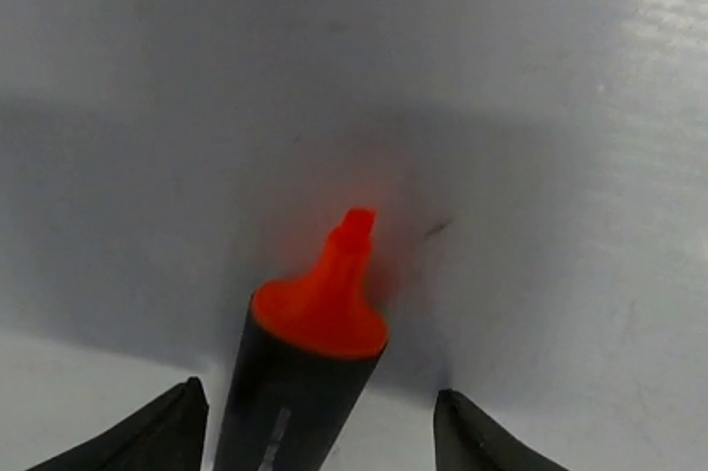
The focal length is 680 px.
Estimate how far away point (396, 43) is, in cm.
10.3
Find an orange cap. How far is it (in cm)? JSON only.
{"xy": [320, 311], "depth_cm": 12.6}
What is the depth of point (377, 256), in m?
0.129
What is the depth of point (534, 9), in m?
0.097
